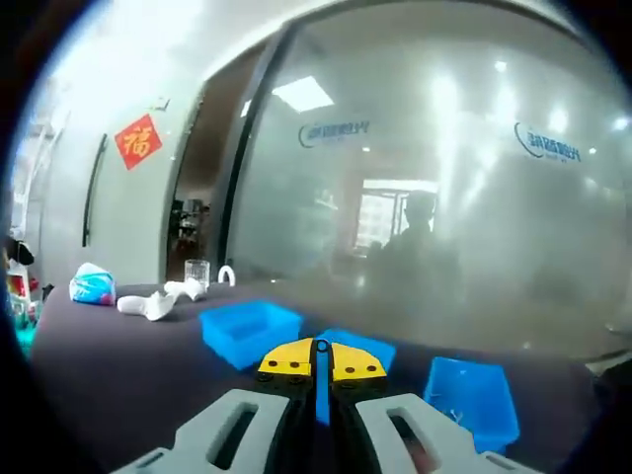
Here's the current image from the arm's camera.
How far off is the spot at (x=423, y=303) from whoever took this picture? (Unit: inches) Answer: Around 17.1 in.
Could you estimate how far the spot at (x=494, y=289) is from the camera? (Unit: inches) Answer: Around 13.9 in.
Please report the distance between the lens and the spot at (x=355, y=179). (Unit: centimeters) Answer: Around 53.3 cm.
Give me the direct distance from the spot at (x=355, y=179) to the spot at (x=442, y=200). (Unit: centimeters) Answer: Around 23.3 cm.
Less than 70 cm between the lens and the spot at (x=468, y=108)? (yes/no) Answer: Yes.
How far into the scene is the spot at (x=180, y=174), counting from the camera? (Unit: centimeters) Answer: Around 126.0 cm.
